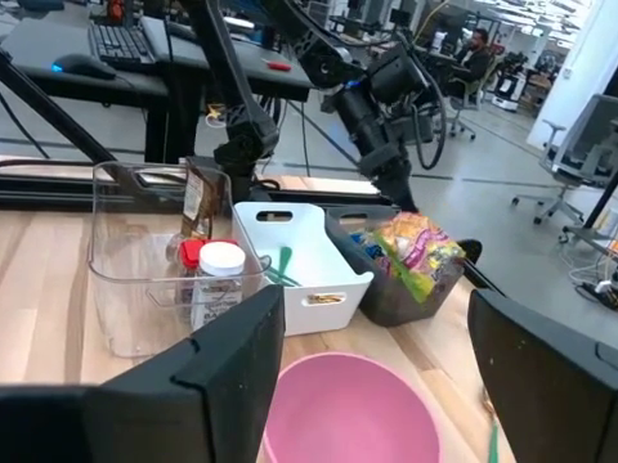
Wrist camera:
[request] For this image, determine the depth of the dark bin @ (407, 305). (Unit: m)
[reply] 0.554 metres
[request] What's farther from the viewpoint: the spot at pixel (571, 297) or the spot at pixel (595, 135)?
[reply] the spot at pixel (595, 135)
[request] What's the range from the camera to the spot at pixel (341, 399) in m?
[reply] 0.395 metres
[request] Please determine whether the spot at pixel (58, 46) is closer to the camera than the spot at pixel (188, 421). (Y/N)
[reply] N
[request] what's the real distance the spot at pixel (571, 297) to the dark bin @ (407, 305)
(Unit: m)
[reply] 2.503 metres
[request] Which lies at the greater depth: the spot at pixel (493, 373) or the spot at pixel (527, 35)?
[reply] the spot at pixel (527, 35)
